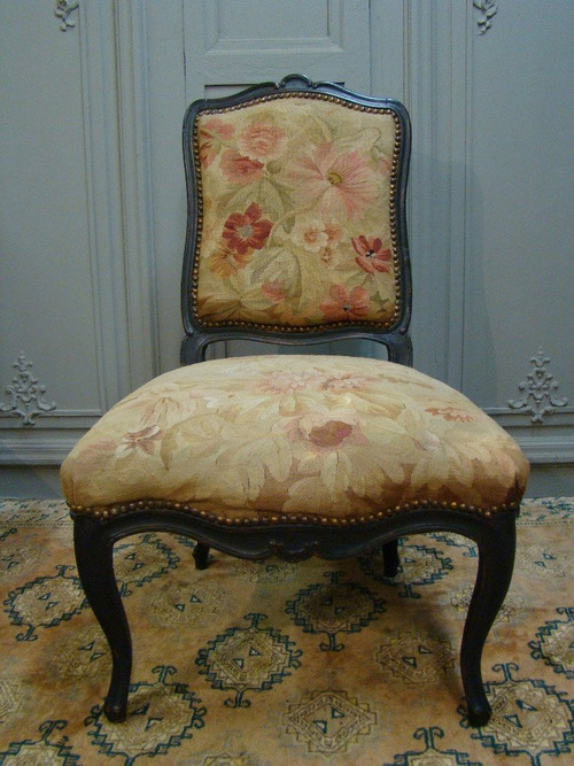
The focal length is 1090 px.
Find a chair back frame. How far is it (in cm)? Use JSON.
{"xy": [193, 231], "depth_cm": 181.2}
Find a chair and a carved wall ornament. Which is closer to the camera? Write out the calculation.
Chair: pixel (295, 410), depth ≈ 138.0 cm
Carved wall ornament: pixel (538, 391), depth ≈ 219.2 cm
Comparison: 138.0 < 219.2
Answer: chair
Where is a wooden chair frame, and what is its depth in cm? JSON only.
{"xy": [296, 529], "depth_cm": 134.1}
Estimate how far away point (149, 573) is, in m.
1.883
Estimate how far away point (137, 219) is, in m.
2.135
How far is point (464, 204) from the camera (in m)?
2.109
